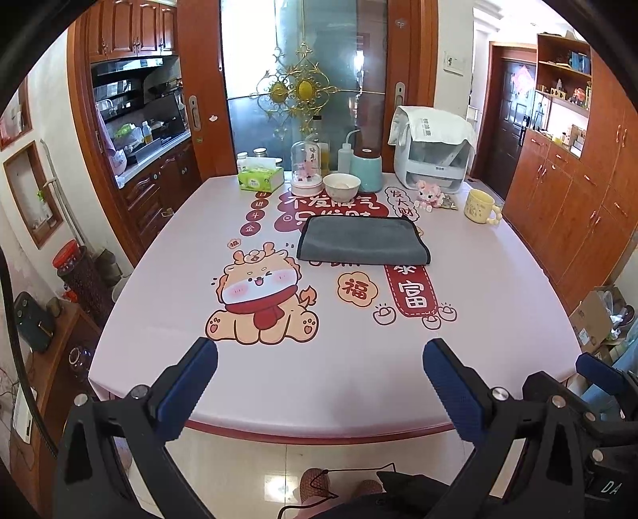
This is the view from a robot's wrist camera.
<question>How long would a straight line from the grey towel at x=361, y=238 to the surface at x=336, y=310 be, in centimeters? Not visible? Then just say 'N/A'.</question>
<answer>20.8cm</answer>
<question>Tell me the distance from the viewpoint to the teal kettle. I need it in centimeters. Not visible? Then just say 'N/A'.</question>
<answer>71.3cm</answer>
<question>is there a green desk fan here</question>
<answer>no</answer>
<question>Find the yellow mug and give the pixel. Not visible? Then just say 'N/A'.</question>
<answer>x=480, y=207</answer>
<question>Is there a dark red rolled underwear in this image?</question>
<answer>no</answer>
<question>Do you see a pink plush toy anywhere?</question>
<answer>yes</answer>
